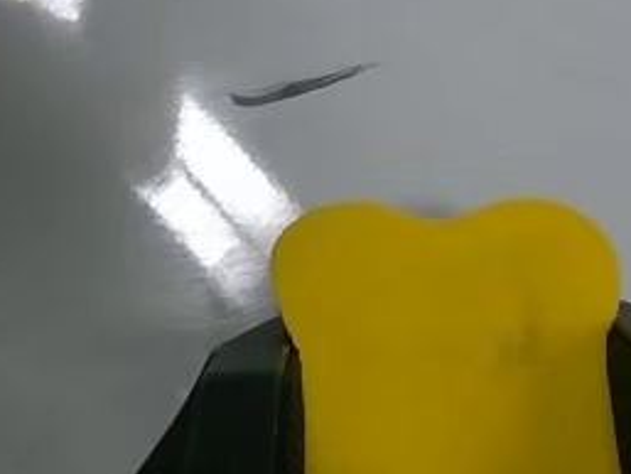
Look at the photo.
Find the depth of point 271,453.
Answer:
7cm
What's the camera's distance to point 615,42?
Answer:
13cm
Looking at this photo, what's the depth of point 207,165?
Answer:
12cm
